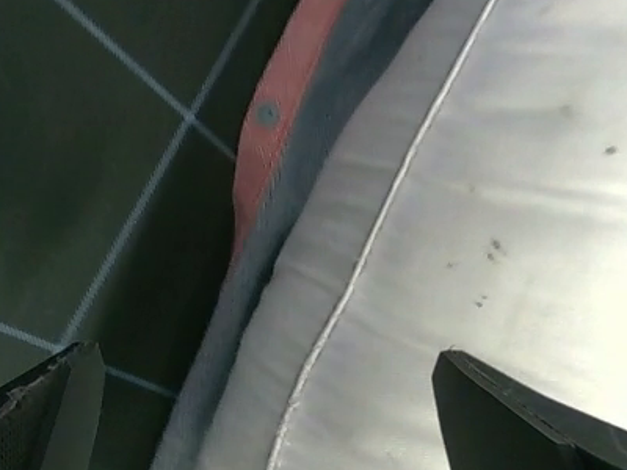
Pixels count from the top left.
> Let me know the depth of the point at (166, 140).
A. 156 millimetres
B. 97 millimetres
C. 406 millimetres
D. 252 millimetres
D. 252 millimetres
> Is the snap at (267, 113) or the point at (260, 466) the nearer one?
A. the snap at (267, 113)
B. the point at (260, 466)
B. the point at (260, 466)
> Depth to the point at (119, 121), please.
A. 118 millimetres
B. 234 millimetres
B. 234 millimetres
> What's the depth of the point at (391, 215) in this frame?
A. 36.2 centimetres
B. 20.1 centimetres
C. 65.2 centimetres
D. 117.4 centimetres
B. 20.1 centimetres
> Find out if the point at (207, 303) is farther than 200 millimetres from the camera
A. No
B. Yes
B. Yes
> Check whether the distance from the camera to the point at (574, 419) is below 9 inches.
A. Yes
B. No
A. Yes
